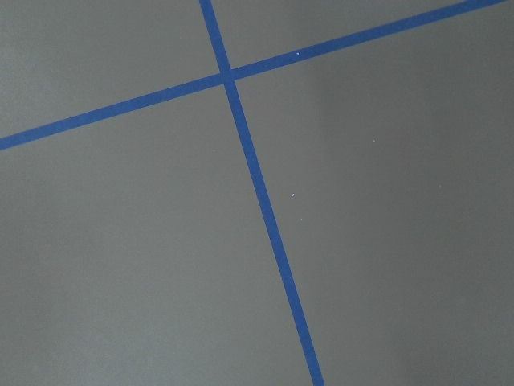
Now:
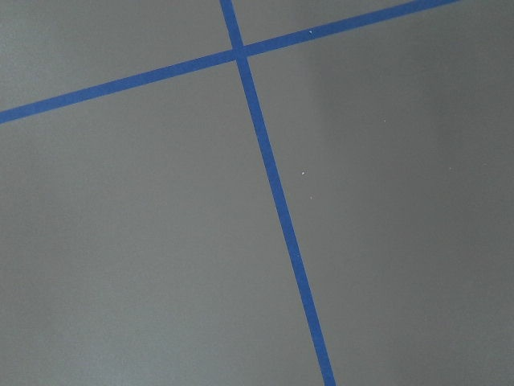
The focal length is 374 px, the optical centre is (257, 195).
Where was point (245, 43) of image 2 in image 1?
[232, 67]
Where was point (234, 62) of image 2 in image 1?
[222, 86]
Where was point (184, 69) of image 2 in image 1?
[172, 94]
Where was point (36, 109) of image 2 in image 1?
[26, 138]
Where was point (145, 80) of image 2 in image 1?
[134, 106]
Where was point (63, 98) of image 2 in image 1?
[53, 126]
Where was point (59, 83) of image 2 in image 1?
[48, 111]
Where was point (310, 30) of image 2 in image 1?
[297, 51]
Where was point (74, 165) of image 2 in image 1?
[65, 192]
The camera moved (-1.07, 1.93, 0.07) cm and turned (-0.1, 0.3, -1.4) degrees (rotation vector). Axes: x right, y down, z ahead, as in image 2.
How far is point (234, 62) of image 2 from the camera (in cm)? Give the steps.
Match in image 1: (222, 86)
Lens distortion: small
Without the rotation = (222, 86) rotated by (0.1, -0.3, 1.4) degrees = (223, 84)
Parallax in y = 84 - 62 = 22 px
Pixels from centre = 84 - 195 = -111 px
Depth = (focal length * move down - pixels from centre * move ahead) / parallax = (374 * 1.93 - (-111) * 0.07) / 22 = (721.82 - (-7.77)) / 22 = 729.59 / 22 = 33.2 cm
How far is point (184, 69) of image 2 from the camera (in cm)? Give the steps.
Match in image 1: (172, 94)
Lens distortion: small
Without the rotation = (172, 94) rotated by (0.1, -0.3, 1.4) degrees = (172, 91)
Parallax in y = 91 - 69 = 22 px
Pixels from centre = 91 - 195 = -104 px
Depth = (focal length * move down - pixels from centre * move ahead) / parallax = (374 * 1.93 - (-104) * 0.07) / 22 = (721.82 - (-7.28)) / 22 = 729.1 / 22 = 33.1 cm
